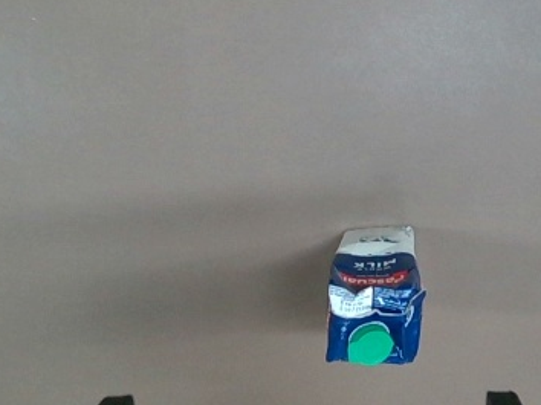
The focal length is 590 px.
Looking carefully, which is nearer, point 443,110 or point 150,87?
point 443,110

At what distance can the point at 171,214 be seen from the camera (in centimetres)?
65.7

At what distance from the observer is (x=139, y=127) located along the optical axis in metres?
0.646

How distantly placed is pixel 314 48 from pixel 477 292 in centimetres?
31.3

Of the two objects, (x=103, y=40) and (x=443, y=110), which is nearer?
(x=443, y=110)

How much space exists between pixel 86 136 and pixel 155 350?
247 mm

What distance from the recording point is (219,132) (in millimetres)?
634

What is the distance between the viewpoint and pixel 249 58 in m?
0.616

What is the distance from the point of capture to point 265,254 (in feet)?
2.126

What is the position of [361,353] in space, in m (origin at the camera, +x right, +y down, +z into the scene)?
(0.068, 0.112, 0.436)

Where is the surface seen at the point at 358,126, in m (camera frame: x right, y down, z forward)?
(0.092, -0.080, 0.610)

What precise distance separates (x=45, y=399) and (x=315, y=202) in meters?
0.387

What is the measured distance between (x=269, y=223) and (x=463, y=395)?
28.8 cm

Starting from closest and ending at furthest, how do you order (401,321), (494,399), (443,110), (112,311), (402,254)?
(494,399)
(401,321)
(402,254)
(443,110)
(112,311)

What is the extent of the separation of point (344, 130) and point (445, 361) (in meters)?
0.277

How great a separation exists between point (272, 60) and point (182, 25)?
10.0 cm

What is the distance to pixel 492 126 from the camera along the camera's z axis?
0.588 meters

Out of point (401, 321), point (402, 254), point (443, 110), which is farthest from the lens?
point (443, 110)

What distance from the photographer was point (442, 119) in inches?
23.44

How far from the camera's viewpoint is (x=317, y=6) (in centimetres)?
59.7

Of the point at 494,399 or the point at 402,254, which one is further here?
the point at 402,254

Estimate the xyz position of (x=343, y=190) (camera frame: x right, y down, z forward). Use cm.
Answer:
(7.8, -1.3, 62.4)

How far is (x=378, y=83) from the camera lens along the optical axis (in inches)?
23.60
